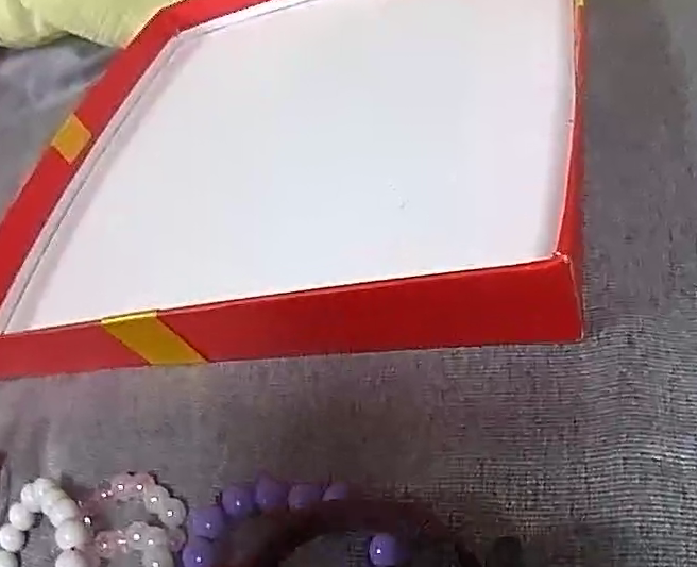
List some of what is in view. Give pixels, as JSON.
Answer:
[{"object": "dark red bangle", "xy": [341, 538]}]

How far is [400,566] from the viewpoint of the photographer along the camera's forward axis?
13.3cm

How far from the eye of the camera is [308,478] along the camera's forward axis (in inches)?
6.39

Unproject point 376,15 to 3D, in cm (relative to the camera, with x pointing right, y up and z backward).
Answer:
(1.0, 14.0, -32.1)

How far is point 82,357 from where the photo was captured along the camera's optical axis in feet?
0.73

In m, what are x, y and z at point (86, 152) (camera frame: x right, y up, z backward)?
(-0.148, 0.076, -0.343)

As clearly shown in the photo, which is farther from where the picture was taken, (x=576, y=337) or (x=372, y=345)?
(x=372, y=345)

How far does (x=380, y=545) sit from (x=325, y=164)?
0.15 m

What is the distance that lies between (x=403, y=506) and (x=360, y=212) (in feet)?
0.34

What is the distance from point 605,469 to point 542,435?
0.02 metres

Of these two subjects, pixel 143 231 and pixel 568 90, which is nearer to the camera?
pixel 568 90

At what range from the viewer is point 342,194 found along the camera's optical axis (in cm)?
22.7

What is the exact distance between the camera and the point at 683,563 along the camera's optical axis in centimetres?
11.2

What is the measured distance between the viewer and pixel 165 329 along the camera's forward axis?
0.627 ft

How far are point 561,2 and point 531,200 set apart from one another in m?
0.14

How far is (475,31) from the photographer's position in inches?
10.82

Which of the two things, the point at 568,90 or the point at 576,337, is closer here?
the point at 576,337

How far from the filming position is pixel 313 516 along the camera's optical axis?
0.479 feet
